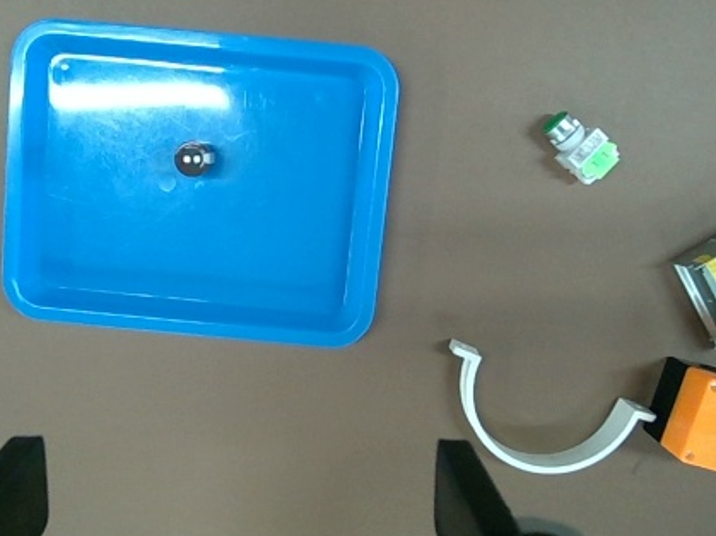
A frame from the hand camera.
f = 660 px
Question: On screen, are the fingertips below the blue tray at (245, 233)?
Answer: yes

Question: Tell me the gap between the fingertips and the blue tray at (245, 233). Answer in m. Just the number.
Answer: 0.450

